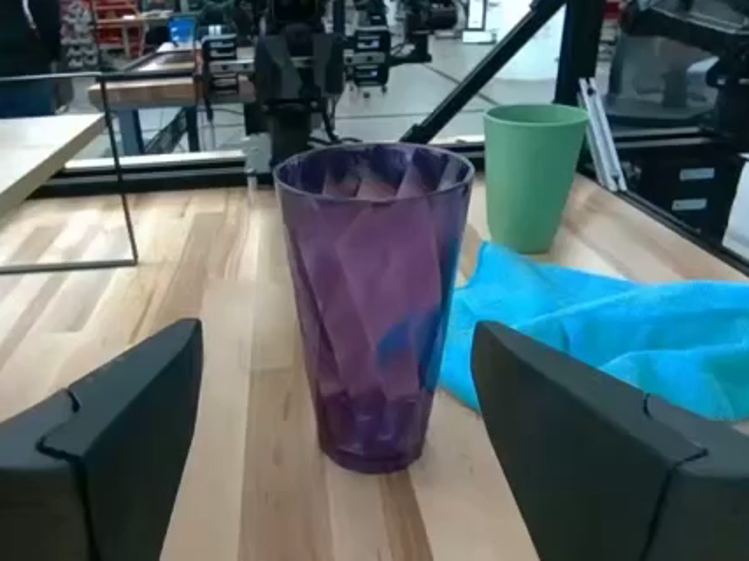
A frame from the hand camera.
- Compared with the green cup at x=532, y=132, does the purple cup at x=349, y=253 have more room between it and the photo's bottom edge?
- No
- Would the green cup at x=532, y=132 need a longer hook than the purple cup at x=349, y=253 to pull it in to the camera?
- Yes
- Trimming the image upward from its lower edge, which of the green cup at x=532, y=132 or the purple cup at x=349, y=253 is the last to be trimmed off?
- The green cup
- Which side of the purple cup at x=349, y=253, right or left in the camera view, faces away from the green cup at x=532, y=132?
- Left
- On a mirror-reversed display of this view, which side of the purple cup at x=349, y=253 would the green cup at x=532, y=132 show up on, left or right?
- Left
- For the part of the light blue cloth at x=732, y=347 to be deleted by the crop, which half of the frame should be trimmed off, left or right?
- Right
